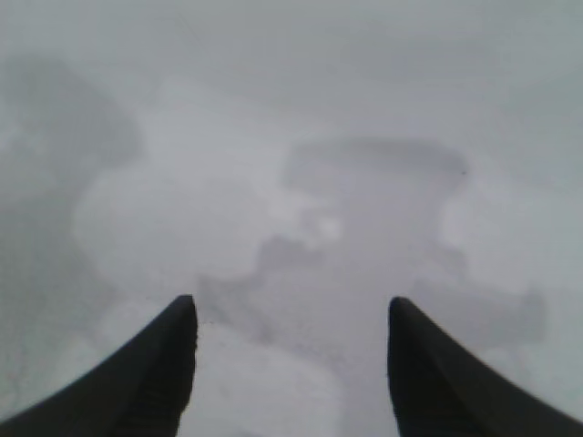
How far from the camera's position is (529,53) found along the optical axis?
23.2cm

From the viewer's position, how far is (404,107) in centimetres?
24.0

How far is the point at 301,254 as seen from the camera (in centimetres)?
23.8

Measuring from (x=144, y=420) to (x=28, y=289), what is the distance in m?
0.216

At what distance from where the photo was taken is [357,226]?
0.236m

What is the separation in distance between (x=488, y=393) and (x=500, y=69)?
0.648 feet

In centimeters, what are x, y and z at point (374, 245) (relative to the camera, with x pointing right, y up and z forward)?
(4.0, -1.8, 23.3)

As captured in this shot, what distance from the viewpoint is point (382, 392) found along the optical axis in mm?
222

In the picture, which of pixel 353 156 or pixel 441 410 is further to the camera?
pixel 353 156

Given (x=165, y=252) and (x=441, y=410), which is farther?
(x=165, y=252)

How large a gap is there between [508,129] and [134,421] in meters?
0.214

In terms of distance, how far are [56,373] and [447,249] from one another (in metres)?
0.214

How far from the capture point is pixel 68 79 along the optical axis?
0.896 feet

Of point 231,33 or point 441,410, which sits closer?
point 441,410

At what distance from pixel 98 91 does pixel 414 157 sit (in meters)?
0.180

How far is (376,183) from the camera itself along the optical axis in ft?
0.780

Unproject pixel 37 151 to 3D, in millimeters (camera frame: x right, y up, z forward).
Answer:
(-148, 33, 272)

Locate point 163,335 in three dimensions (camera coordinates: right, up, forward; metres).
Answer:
(-0.027, -0.026, 0.097)

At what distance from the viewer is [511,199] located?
0.227 metres

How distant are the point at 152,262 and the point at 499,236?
17.7cm

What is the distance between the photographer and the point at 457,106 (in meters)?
0.235
